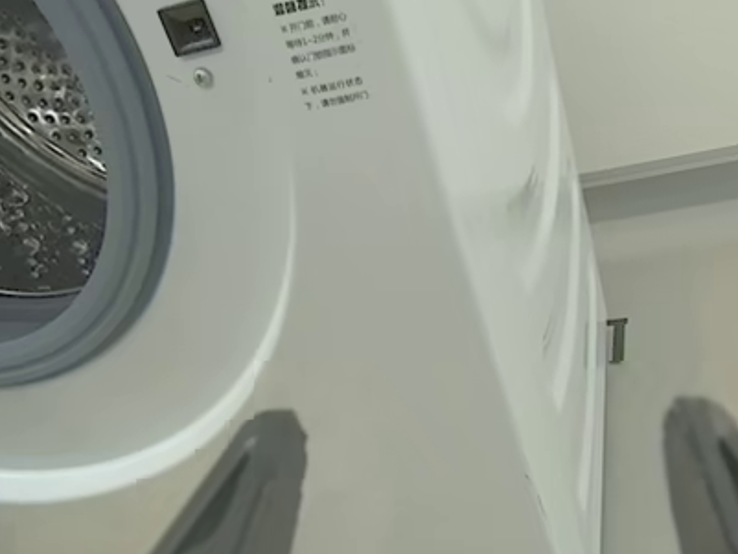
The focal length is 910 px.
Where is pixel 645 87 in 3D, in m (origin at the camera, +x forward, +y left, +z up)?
(1.010, -0.312, 0.215)

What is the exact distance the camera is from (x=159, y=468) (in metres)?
0.563

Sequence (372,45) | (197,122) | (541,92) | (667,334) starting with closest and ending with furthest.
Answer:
1. (372,45)
2. (197,122)
3. (541,92)
4. (667,334)

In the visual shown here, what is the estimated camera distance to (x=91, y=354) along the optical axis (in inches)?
21.66

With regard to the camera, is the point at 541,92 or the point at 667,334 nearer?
the point at 541,92

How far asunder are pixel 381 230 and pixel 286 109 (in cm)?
7.0

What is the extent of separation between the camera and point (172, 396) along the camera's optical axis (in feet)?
1.809

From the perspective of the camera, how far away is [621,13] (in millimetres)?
973

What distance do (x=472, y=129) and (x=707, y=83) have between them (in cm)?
63.9

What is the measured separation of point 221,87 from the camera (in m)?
0.431

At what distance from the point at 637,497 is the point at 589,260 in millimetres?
238

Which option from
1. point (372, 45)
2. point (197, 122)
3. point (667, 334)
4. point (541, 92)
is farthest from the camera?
point (667, 334)

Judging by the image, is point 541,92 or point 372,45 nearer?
point 372,45

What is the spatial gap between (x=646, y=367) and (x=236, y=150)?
1.834 feet

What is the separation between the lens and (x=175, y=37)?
424mm

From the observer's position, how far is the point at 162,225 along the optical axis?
19.10 inches

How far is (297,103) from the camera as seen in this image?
40.7 centimetres

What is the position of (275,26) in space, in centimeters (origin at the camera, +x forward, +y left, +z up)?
(39.0, 3.8, 10.4)

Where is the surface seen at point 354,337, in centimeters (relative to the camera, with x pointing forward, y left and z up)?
(47.0, 0.7, -3.1)

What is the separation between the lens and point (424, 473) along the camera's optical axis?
513 millimetres

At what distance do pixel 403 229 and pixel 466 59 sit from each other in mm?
109

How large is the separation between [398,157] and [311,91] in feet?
0.152

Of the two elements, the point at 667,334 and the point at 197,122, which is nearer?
the point at 197,122
